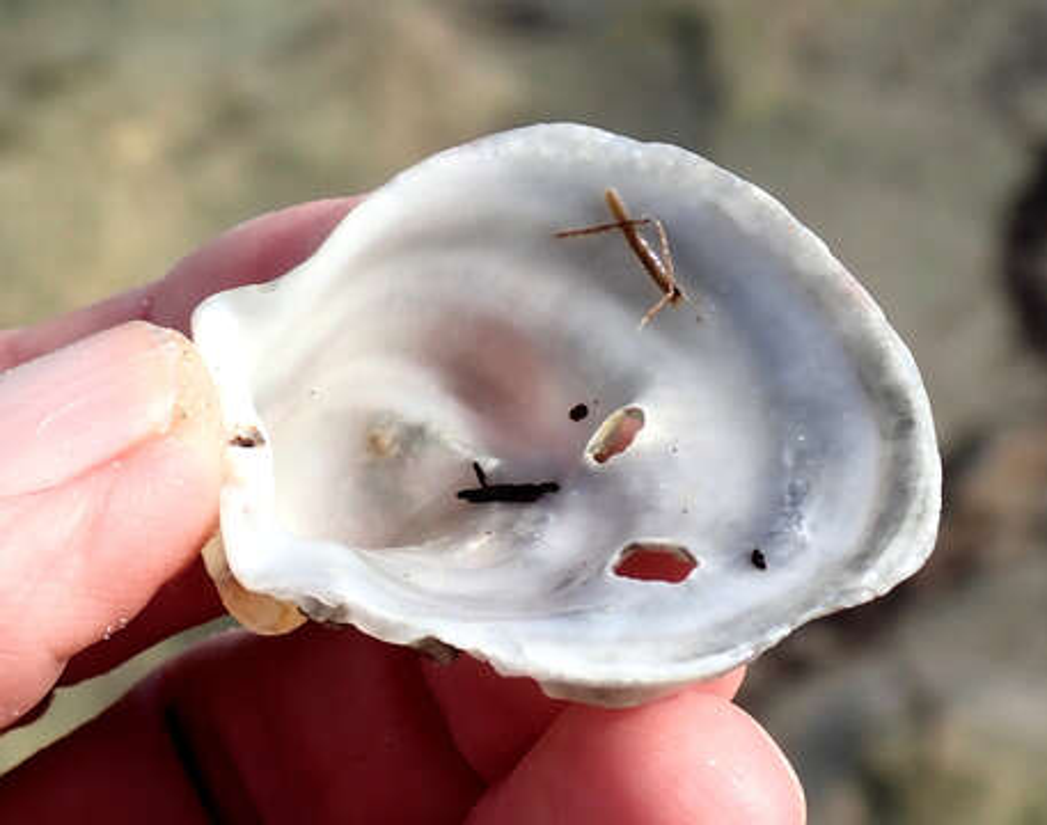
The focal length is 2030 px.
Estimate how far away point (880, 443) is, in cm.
14.9
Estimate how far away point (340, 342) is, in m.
0.16
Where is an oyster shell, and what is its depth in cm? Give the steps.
Position in the image: (509, 393)
Edges: (221, 393), (935, 448)
Span in the image = √((935 − 221)² + (448 − 393)²) = 716 px
Real span ≈ 5.5 cm
Depth = focal length × real span / span in the image = 2030 × 5.5 / 716 = 15.6 cm
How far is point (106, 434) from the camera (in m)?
0.14
